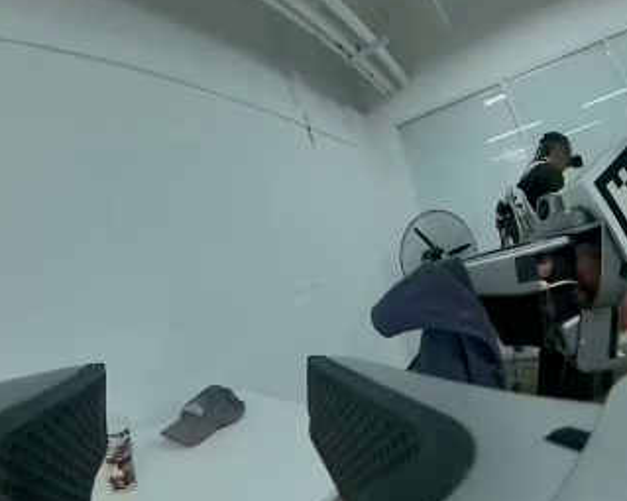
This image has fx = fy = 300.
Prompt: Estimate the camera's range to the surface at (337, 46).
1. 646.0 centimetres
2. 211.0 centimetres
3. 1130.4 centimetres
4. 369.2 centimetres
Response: 2.

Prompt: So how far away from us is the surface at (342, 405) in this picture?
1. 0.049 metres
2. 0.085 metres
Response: 2.

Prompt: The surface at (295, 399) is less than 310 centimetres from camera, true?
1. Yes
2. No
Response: 1.

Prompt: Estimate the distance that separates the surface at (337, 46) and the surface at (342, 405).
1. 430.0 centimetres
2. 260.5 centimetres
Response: 2.

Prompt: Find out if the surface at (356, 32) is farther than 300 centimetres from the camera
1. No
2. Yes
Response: 1.

